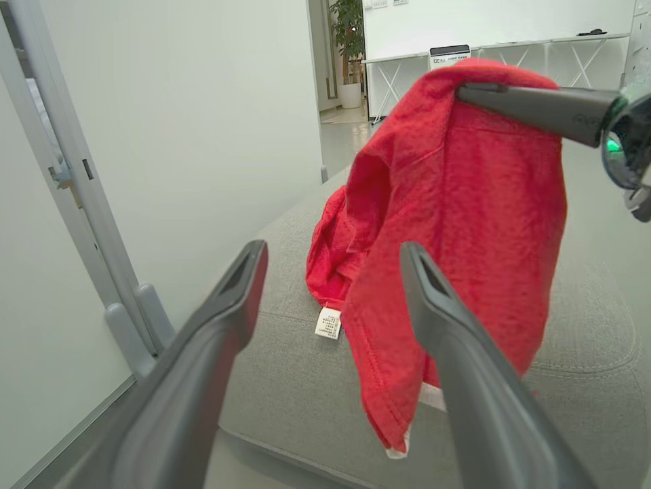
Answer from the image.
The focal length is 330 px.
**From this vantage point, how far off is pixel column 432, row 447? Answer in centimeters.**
I'd say 32.0 cm.

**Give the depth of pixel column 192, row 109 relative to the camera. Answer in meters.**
Around 0.710 m.

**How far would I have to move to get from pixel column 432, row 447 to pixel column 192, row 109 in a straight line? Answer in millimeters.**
That's roughly 737 mm.

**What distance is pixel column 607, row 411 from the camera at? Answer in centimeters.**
Close to 26.5 cm.

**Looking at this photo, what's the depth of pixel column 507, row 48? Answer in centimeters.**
That's 271.6 cm.

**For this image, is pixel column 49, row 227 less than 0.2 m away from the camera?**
No.

